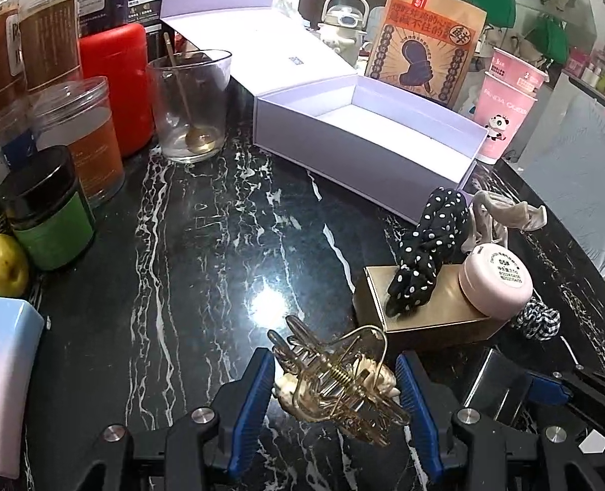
[request] Tell me the distance from the viewpoint to the surface at (326, 170).
[reply] 30.6 cm
[request] Need depth of the surface at (78, 209) from the camera.
[reply] 19.7 cm
[request] Now find how far the surface at (497, 196) is from the surface at (495, 314).
[reply] 13.0 cm
